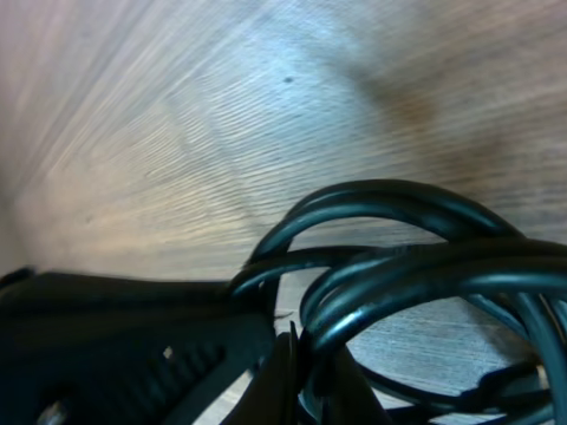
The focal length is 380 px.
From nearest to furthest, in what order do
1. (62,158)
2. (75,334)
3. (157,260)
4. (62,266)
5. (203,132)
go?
(75,334)
(203,132)
(157,260)
(62,158)
(62,266)

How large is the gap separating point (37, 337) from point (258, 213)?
13.5 centimetres

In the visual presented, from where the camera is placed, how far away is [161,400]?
114mm

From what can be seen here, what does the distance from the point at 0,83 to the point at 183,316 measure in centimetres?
51.4

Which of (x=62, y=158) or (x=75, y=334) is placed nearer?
(x=75, y=334)

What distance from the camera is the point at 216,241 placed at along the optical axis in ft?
0.868

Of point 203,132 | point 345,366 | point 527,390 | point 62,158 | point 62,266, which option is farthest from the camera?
point 62,266

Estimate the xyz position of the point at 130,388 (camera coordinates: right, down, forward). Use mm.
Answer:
(-42, 49, 109)

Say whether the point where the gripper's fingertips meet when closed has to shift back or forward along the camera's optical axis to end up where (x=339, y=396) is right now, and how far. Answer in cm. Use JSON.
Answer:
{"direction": "back", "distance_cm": 3.1}

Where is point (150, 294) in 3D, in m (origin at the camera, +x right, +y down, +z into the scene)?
(-0.041, 0.025, 0.121)

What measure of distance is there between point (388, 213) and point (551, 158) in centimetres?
5.9

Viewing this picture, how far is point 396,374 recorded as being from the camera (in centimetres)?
19.1

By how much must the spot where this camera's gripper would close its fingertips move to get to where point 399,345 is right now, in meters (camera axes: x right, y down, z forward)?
(0.050, 0.030, 0.089)

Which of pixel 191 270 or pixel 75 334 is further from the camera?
pixel 191 270

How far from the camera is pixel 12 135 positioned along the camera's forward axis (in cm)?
51.9

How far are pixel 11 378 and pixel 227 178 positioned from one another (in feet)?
0.505

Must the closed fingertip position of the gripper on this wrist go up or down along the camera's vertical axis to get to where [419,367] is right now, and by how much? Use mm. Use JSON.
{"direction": "down", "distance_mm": 40}

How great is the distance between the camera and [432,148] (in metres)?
0.140

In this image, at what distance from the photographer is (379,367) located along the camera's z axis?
0.197 m

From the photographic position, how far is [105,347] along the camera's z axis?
0.102 meters

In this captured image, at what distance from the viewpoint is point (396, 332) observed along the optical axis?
18.2 centimetres

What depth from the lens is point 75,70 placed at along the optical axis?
0.328m

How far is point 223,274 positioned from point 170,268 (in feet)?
0.250

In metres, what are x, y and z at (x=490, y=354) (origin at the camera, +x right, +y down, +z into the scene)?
(0.086, 0.059, 0.151)

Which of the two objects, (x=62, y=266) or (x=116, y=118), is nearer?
(x=116, y=118)

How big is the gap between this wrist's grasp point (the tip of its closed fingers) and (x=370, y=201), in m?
0.044

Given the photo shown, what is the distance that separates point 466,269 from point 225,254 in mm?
200
